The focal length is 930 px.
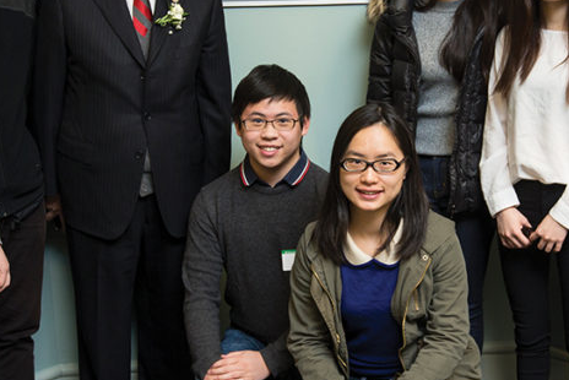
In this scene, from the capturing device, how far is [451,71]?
248cm

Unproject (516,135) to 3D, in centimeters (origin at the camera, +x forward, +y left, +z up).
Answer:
(234, -59, 14)

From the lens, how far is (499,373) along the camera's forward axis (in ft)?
9.91

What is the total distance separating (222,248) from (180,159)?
10.8 inches

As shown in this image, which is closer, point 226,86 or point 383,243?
point 383,243

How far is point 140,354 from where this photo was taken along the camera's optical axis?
2.86m

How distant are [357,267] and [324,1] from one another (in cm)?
100

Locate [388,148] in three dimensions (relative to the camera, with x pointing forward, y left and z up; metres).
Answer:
(2.12, -0.24, 0.09)

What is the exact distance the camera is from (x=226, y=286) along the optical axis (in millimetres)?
2644

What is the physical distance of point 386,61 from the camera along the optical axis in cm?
256

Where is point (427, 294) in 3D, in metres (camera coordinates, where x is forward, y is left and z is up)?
(2.19, -0.34, -0.25)

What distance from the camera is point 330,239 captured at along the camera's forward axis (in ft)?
7.24

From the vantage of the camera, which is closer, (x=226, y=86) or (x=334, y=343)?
(x=334, y=343)

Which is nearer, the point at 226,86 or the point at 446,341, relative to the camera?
the point at 446,341

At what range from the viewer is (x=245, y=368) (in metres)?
2.41

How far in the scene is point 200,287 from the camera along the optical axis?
8.19 ft

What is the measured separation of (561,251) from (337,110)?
2.90 ft

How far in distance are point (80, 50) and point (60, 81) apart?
0.33 feet

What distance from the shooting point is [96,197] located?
2.57m

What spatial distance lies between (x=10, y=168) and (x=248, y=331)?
76 cm

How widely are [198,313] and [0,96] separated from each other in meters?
0.74
